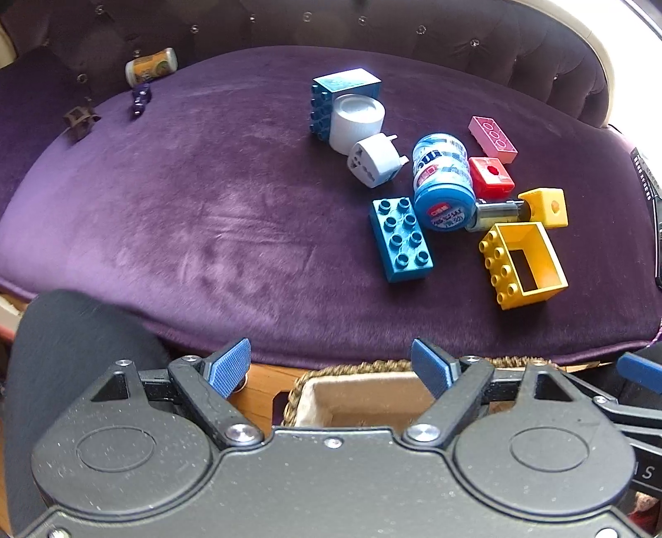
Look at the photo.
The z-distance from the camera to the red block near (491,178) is 0.230 m.
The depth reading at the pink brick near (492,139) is 0.285 m.
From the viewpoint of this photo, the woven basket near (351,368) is 0.192 m away.
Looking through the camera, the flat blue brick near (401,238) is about 0.211 m away.
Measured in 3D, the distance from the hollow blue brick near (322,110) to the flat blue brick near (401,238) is 0.139 m.
